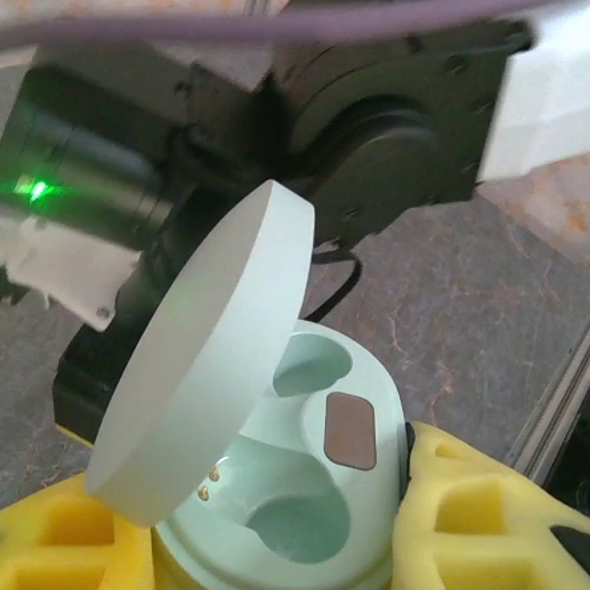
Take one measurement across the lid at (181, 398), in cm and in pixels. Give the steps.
Physical span ~ 4.8 cm
Endpoints: (114, 509), (304, 200)
Span in the image = sqrt((304 - 114)**2 + (509 - 200)**2) = 363 px
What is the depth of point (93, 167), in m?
0.170
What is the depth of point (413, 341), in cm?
53.3
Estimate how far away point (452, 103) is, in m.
0.154
